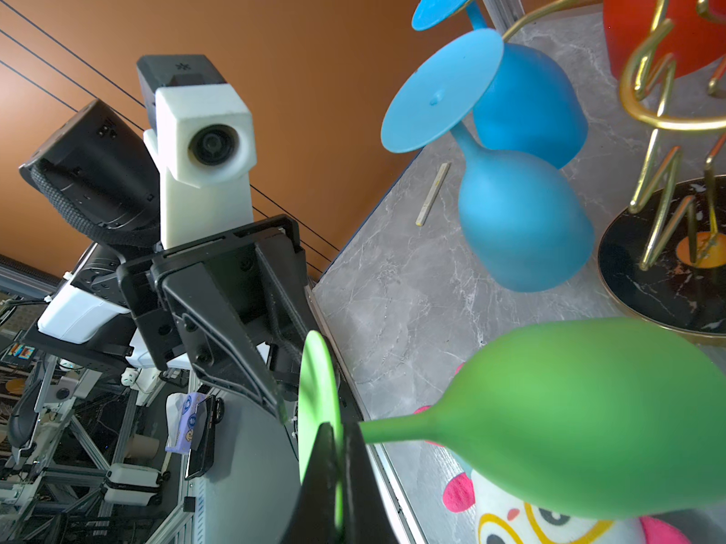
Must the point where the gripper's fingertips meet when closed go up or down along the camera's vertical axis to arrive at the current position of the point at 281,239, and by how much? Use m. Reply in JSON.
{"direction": "up", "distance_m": 0.066}

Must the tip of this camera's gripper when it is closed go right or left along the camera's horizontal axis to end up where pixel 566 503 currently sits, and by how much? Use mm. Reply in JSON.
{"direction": "right", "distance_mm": 84}

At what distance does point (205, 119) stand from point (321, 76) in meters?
0.578

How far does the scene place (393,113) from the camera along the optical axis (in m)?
0.200

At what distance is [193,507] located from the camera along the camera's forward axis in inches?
26.70

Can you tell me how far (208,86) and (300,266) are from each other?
0.313 ft

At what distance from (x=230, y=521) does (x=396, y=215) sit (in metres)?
0.660

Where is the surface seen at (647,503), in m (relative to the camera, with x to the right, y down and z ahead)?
(0.102, 0.078, 0.121)

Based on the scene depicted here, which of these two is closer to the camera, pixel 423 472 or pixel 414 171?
pixel 423 472

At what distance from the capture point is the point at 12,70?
0.417 metres

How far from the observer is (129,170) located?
6.92 inches

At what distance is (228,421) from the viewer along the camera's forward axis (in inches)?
29.39

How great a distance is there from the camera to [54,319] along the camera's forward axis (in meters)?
0.303

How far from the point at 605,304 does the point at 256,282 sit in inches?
14.43

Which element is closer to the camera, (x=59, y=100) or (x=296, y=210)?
(x=59, y=100)

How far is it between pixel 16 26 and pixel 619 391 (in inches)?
30.17

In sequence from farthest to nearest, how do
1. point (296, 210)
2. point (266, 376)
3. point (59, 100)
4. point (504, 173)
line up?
point (296, 210) > point (59, 100) > point (504, 173) > point (266, 376)

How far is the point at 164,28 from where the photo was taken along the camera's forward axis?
468 millimetres

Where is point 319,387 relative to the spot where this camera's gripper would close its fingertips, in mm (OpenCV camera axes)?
(-8, -8, 17)

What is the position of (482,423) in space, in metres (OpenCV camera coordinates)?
(0.046, 0.055, 0.125)

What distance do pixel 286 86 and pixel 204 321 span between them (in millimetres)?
584

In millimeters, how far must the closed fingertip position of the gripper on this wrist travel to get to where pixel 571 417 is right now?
87

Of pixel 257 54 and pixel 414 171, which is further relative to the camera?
pixel 414 171

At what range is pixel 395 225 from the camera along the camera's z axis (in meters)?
0.642

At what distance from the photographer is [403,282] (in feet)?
1.832

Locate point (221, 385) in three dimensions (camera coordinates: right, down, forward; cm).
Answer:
(-7.5, 5.6, 15.7)

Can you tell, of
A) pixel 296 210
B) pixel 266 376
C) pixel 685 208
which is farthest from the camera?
pixel 296 210
